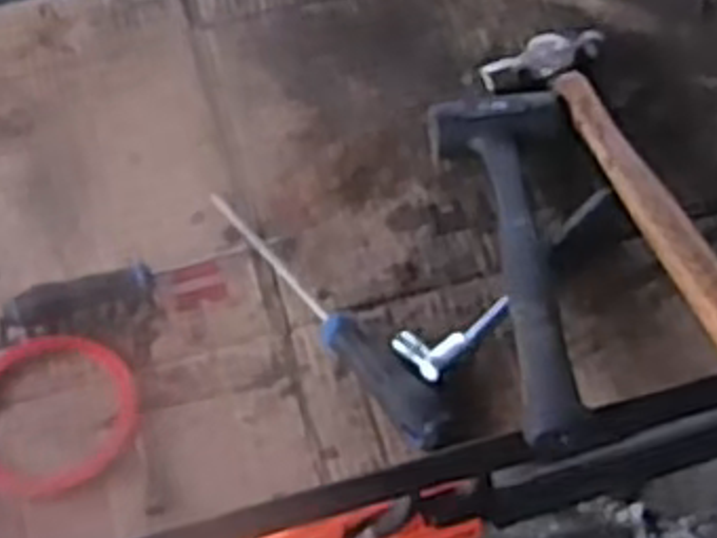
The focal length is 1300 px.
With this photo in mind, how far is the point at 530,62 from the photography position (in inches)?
36.35

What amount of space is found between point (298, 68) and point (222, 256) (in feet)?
0.572

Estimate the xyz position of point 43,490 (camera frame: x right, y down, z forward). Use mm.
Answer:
(-195, 137, 807)

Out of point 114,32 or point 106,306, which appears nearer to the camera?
point 106,306

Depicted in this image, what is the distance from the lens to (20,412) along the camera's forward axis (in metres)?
0.836

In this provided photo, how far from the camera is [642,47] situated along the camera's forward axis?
94.9cm

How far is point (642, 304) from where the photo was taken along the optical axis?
83.4 cm

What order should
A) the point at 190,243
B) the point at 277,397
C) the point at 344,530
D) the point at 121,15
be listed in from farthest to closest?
the point at 344,530, the point at 121,15, the point at 190,243, the point at 277,397

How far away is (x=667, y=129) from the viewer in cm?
93.5

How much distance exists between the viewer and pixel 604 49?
0.961 meters

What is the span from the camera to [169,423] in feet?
2.686

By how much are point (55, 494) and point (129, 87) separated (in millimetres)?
325

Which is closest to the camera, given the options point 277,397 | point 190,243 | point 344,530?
point 277,397

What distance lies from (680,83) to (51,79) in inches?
18.27

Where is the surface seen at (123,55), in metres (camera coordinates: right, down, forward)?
(-0.179, -0.163, 0.998)

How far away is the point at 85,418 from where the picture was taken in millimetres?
828

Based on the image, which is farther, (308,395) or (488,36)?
(488,36)

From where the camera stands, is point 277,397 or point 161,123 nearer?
point 277,397

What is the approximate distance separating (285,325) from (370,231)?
0.098m

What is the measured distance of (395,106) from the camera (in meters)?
0.944

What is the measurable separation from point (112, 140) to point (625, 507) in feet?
2.895

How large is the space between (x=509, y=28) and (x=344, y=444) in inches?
13.90

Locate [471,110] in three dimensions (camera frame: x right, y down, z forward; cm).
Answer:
(7.8, -10.9, 89.9)
